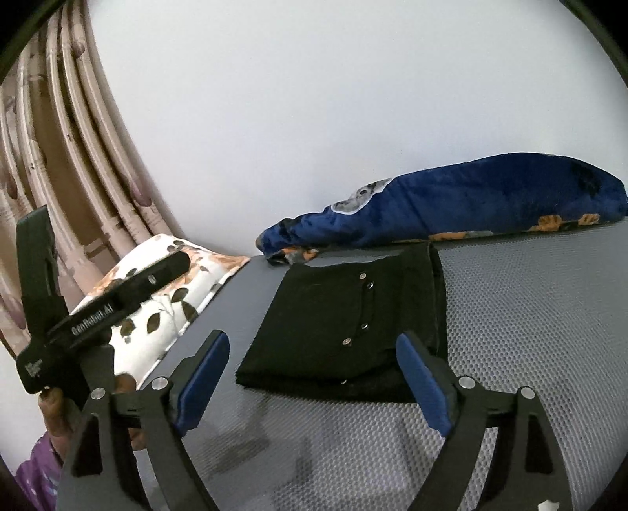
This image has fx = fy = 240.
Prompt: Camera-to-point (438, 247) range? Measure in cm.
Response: 38.7

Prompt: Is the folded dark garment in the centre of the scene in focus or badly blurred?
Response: In focus

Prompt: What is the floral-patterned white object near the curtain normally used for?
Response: Resting one's head

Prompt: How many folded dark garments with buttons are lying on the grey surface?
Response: One

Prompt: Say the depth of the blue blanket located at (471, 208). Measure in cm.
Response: 32.3

